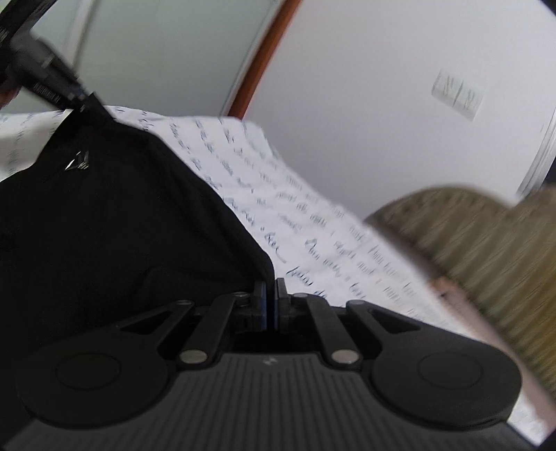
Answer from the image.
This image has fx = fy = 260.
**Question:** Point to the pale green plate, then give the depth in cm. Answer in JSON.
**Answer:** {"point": null, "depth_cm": null}

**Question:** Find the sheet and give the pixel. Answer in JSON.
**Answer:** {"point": [312, 226]}

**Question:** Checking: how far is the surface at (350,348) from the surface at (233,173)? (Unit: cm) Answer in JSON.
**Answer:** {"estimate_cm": 46.0}

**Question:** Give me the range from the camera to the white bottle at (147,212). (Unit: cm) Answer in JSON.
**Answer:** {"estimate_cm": null}

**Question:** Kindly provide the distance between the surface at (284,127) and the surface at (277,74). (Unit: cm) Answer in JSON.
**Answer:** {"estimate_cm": 26.4}

